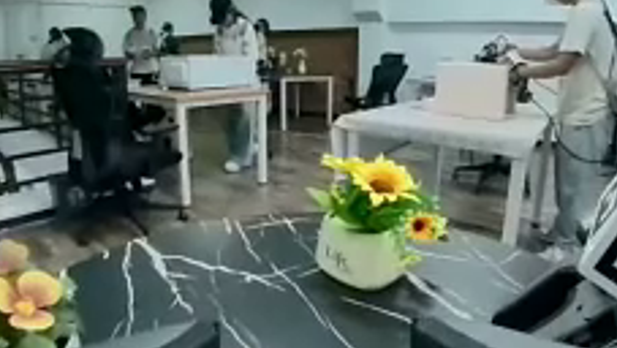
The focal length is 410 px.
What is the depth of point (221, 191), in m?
3.128
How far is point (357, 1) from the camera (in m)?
5.662
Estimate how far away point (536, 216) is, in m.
2.611
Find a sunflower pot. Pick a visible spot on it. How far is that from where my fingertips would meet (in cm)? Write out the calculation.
Where the fingertips would meet: pixel (340, 313), depth ~ 11.0 cm
Sunflower pot: pixel (357, 259), depth ~ 52.8 cm
Forward = object depth - fingertip depth = 52.8 - 11.0 = 41.8 cm
Right of the fingertips ~ 5.1 cm
Down from the fingertips ~ 12.6 cm
Total distance = sqrt(forward**2 + right**2 + down**2) = sqrt(41.8**2 + 5.1**2 + 12.6**2) = 44.0 cm
